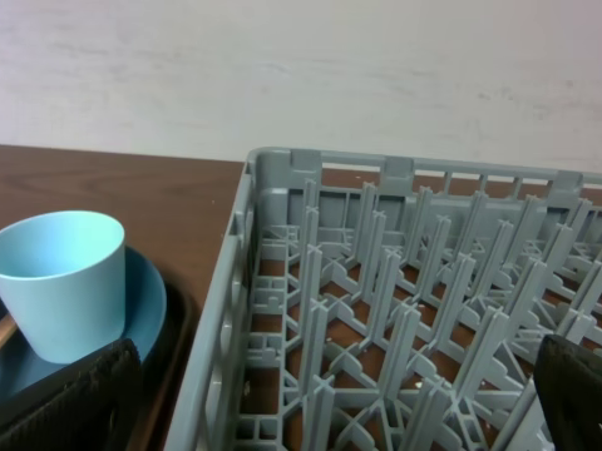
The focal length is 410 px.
Suppose a hand presses on the camera-view right side of the light-blue cup and shoves it sideways; will the light-blue cup go toward the gripper or away from the gripper?
(A) away from the gripper (B) toward the gripper
A
Is it false that the light-blue cup sits left of the photo's centre?
(A) no (B) yes
A
